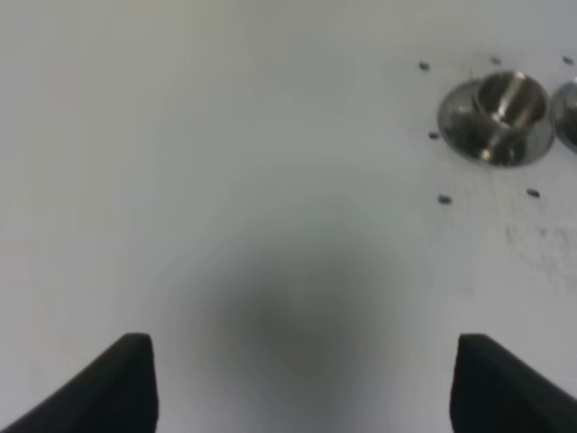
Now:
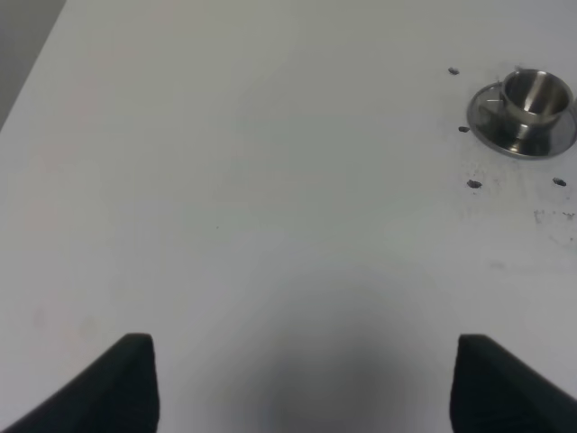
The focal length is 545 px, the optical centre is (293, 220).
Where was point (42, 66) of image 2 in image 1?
out of view
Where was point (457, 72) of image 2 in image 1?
[427, 67]
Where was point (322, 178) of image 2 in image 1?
[286, 199]
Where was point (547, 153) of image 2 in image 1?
[522, 161]
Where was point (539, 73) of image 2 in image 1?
[516, 76]
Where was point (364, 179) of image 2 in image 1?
[330, 199]
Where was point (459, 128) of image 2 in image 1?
[429, 134]
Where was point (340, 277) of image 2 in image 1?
[307, 314]
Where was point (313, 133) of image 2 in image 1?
[275, 147]
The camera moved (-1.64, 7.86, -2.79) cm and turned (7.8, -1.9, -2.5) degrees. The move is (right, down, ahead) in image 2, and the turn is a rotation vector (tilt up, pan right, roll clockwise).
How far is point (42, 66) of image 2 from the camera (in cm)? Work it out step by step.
Same point in image 1: out of view, so can't triangulate
Estimated depth: about 53.6 cm
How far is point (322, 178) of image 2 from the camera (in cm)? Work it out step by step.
Same point in image 1: (286, 199)
Lens distortion: small
Without the rotation = (286, 199) rotated by (-7.8, 1.9, 2.5) degrees = (303, 273)
Parallax in y = 273 - 178 = 95 px
Pixels from centre = 273 - 220 = 53 px
Depth = (focal length * move down - pixels from centre * move ahead) / parallax = (545 * 7.86 - 53 * (-2.79)) / 95 = (4283.7 - (-147.87)) / 95 = 4431.57 / 95 = 46.6 cm
